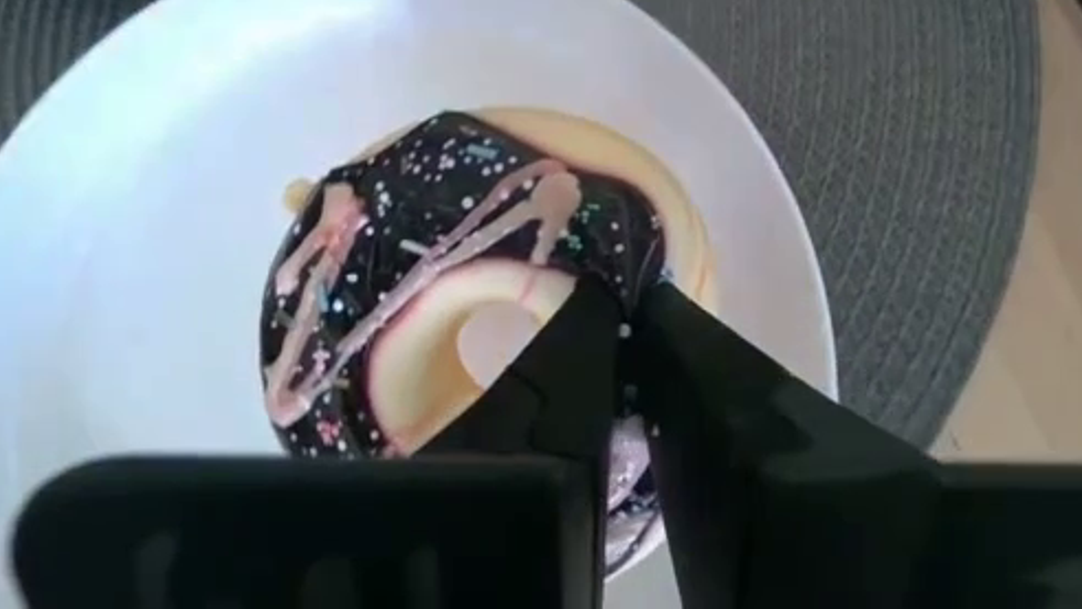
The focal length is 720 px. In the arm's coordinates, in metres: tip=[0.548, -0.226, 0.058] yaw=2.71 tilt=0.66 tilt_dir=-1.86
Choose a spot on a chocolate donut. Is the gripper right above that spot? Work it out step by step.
Chocolate donut: pixel (440, 293)
Spot straight below the gripper: (628, 365)
Gap right in the image ≈ -0.028 m
Gap up in the image ≈ 0.006 m
Image right, in the arm's axes = (cos(yaw), sin(yaw)) = (cos(2.71), sin(2.71)) = (-0.908, 0.418)
Image up, in the arm's axes = (-sin(yaw), cos(yaw)) = (-0.418, -0.908)
Move = gap right · image right + gap up · image up = -0.028 · (-0.908, 0.418) + 0.006 · (-0.418, -0.908) = (0.023, -0.017) m
Target = tip + move = (0.548, -0.226) + (0.023, -0.017) = (0.571, -0.243) m
Length of the move = √(0.023² + (-0.017)²) = 0.029 m
Lined up (within 0.02 m)? 0.029 ≥ 0.02, so no
